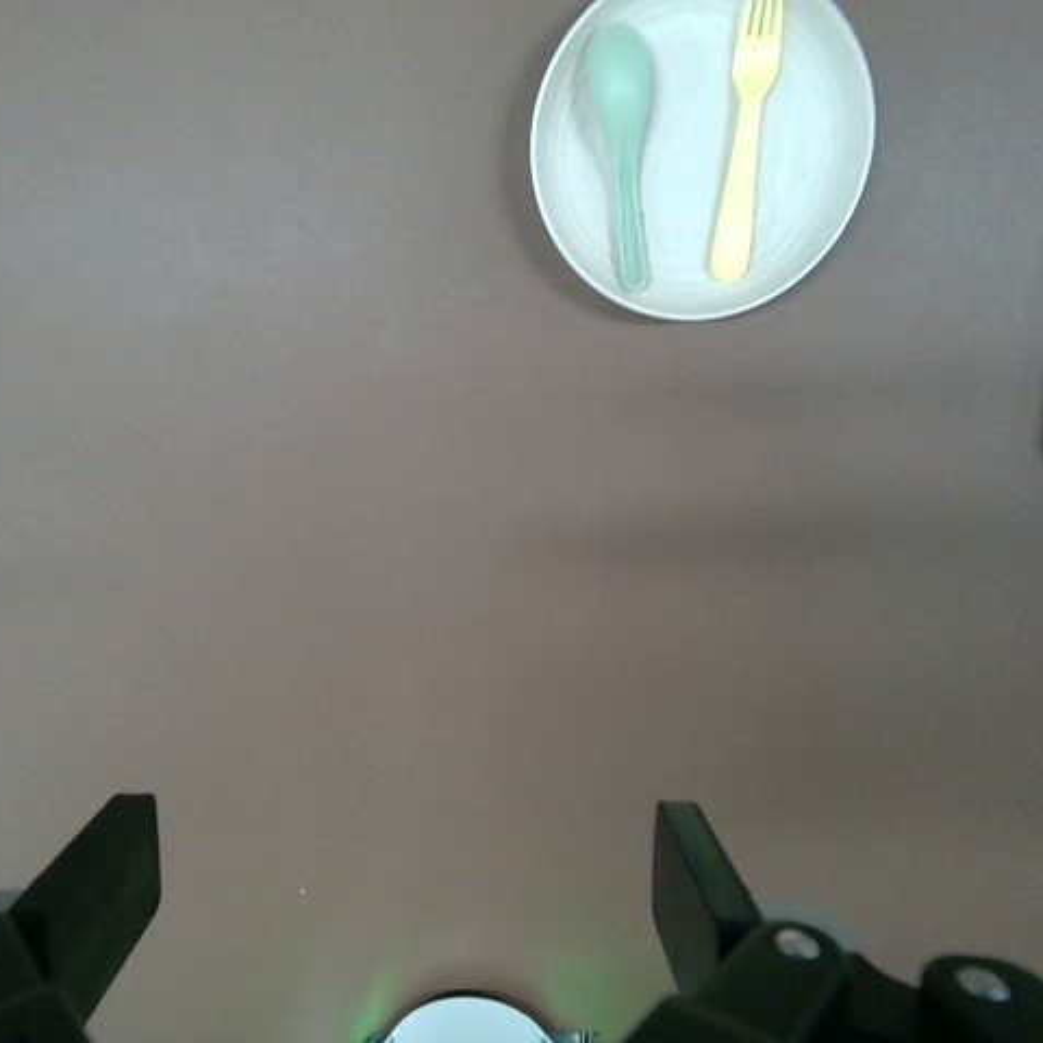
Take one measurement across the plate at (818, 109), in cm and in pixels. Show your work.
Real size ≈ 20.2 cm
Edges: (531, 160), (870, 160)
Size in the image = 870 − 531 = 339 px
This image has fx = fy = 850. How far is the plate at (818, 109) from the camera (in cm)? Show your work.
Depth = focal length × real size ÷ size in the image = 850 × 20.2 ÷ 339 = 50.6 cm
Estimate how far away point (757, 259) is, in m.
0.522
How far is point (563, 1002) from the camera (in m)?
0.679
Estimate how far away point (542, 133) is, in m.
0.510
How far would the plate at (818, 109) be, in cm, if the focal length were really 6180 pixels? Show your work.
Depth = focal length × real size ÷ size in the image = 6180 × 20.2 ÷ 339 = 368.2 cm
